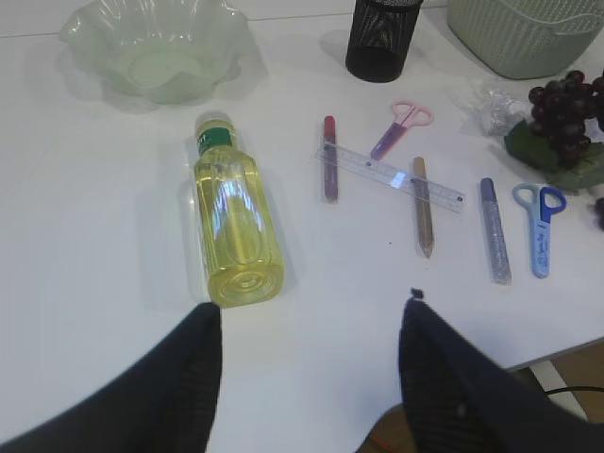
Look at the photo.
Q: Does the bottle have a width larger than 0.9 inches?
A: Yes
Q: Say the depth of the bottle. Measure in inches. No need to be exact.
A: 14
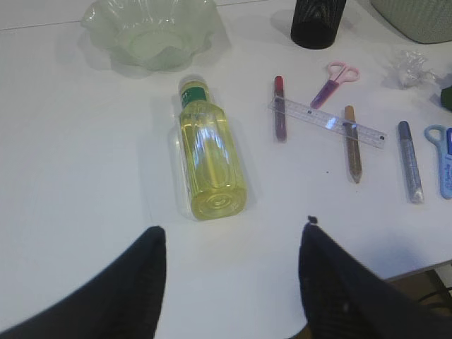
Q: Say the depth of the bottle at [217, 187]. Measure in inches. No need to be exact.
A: 14
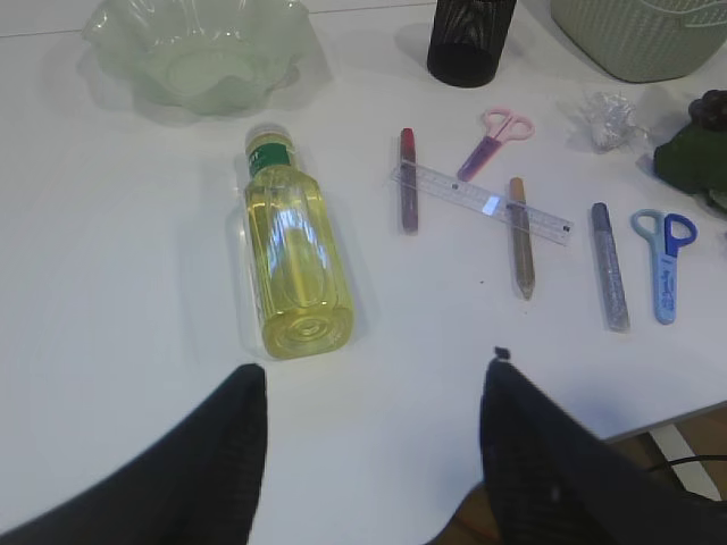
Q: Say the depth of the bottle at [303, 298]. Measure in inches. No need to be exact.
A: 14
